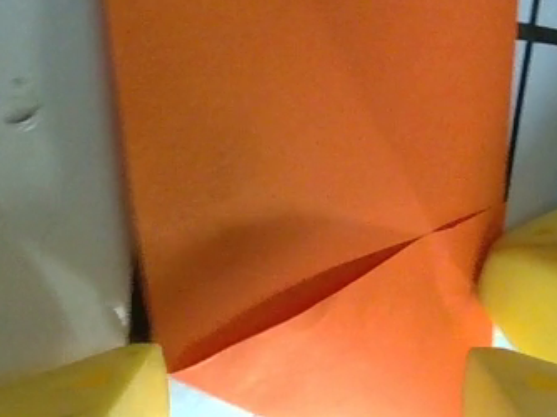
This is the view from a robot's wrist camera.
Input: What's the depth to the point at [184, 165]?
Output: ~3.7 in.
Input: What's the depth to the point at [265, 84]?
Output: ~3.9 in.
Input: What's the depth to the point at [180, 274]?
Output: ~3.9 in.
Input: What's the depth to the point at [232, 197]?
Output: ~4.0 in.
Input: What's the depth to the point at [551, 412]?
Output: ~2.9 in.
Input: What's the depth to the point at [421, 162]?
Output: ~5.2 in.
